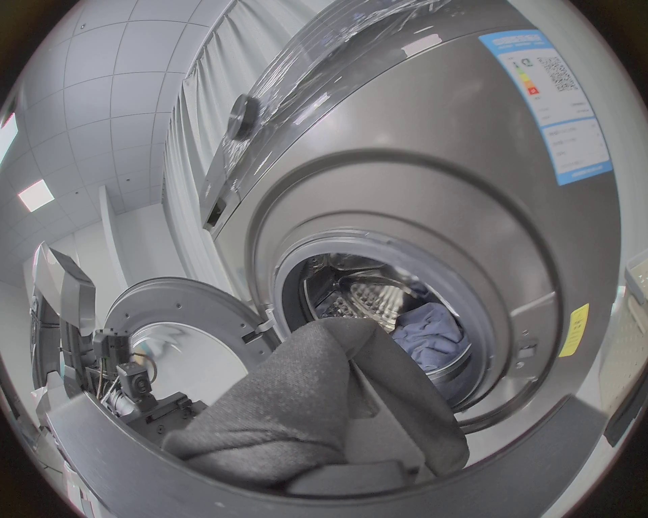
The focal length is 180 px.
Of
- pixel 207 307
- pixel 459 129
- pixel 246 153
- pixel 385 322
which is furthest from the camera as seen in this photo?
pixel 385 322

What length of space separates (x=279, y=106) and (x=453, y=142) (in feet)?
0.494

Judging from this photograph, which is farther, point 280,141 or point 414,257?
point 280,141

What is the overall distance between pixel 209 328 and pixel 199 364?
3.49 inches

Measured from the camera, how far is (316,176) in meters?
0.160

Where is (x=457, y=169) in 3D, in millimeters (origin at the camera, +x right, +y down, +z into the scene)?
(87, -58, 89)

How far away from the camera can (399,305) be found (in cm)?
49.7

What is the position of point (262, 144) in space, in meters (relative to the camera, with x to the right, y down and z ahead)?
(-0.068, -0.126, 0.168)

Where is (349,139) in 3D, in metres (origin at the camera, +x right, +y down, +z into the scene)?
(0.020, -0.093, 0.121)

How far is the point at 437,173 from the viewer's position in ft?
0.329

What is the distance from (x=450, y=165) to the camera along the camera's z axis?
9.1cm

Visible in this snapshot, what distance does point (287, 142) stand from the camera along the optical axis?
5.95 inches

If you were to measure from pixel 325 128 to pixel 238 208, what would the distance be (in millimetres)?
182

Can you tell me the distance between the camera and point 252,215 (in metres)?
0.232

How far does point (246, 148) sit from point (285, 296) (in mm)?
225

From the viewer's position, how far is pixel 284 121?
0.466 feet

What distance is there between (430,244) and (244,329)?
32.7 centimetres

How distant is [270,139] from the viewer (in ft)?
0.527

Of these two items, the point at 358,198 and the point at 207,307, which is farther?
the point at 207,307

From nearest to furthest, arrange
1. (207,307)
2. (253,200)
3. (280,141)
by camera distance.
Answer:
(280,141)
(253,200)
(207,307)

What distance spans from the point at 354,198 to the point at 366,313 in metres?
0.501

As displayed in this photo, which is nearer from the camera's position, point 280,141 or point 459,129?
point 459,129

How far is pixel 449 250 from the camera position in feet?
0.385
